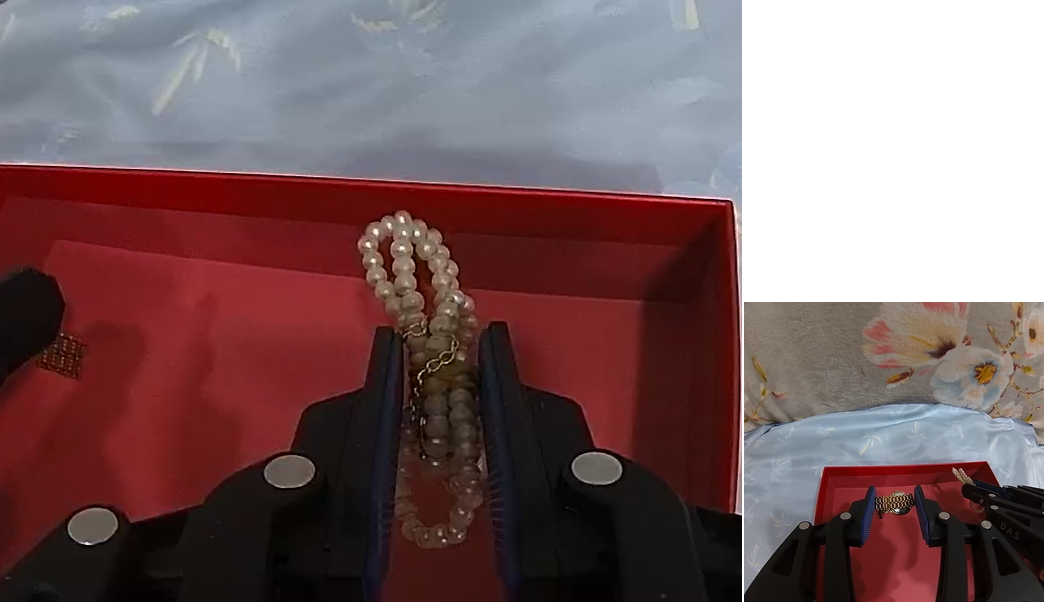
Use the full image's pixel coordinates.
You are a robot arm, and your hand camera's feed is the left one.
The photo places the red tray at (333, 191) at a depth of 16.0 cm.
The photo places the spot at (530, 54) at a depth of 18.1 cm.
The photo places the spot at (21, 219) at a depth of 22.0 cm.
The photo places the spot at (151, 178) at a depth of 17.9 cm.
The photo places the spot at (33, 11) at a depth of 29.9 cm.
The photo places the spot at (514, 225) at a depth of 15.1 cm.
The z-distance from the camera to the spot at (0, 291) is 11.5 cm.
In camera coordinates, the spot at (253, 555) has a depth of 7.1 cm.
